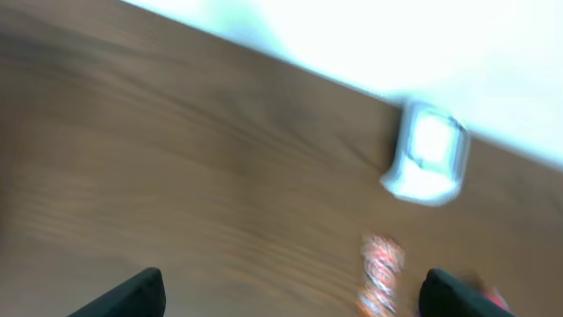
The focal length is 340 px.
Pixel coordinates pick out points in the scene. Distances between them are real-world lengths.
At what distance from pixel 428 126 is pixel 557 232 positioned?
0.357 metres

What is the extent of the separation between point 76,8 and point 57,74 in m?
0.114

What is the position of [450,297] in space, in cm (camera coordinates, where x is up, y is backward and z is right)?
(-3.3, -7.6, 4.0)

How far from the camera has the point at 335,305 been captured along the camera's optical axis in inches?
17.41

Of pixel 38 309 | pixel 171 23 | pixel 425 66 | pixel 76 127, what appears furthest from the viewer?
pixel 171 23

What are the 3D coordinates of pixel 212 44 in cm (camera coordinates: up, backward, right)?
(17.8, -53.4, -10.7)

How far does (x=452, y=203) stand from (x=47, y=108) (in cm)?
61.1

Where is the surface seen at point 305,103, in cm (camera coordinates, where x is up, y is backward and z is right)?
(8.7, -54.0, 3.9)

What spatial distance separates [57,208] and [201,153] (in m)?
0.182

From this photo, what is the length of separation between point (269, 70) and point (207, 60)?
0.319ft

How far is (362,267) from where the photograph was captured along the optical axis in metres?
0.470

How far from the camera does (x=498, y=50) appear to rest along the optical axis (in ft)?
1.401

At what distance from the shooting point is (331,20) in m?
0.452

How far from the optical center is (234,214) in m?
0.452

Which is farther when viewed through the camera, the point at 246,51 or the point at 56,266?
the point at 246,51

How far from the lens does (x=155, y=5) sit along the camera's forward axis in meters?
0.513

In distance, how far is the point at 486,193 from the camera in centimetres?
57.1

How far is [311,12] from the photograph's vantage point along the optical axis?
0.450m

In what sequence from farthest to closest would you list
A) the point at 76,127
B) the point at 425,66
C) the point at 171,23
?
the point at 171,23 > the point at 425,66 > the point at 76,127

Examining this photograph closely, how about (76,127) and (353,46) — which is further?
(353,46)

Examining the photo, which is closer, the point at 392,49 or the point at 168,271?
the point at 168,271

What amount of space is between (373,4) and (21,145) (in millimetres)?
466

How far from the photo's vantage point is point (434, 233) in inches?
20.38
